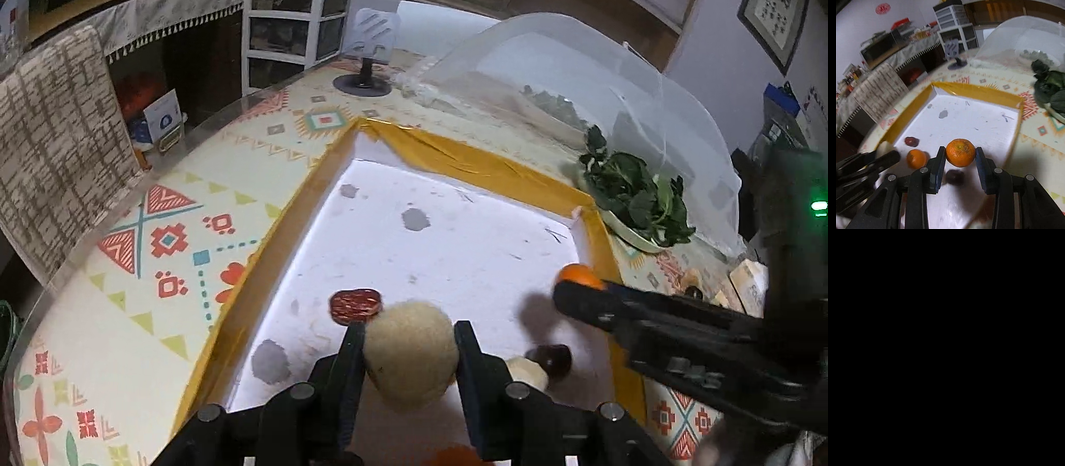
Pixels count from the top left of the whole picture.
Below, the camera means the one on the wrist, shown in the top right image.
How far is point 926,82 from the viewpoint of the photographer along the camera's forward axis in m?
0.398

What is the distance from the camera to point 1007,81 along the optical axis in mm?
257

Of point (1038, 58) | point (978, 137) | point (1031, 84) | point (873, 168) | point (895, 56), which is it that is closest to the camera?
point (873, 168)

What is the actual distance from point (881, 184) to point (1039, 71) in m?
0.307

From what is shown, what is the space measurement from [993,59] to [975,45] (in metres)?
1.164

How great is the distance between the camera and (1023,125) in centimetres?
16.7

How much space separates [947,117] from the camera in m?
0.236

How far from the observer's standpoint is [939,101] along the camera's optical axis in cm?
28.3

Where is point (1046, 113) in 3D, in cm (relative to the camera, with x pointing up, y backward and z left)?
(0.6, -15.9, -19.9)

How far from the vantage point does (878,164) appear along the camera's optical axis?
0.104 meters

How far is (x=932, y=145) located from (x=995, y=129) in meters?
0.123

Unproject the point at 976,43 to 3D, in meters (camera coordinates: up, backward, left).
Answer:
(0.991, -1.221, -0.336)

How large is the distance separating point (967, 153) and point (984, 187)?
0.137 feet

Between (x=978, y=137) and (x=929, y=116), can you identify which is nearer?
(x=978, y=137)

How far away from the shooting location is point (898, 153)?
0.446ft

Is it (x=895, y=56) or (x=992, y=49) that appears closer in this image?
(x=992, y=49)

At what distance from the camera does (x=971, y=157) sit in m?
0.104

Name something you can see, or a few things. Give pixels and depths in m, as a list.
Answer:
- orange [960,152]: 0.103 m
- yellow-rimmed tray [975,92]: 0.224 m
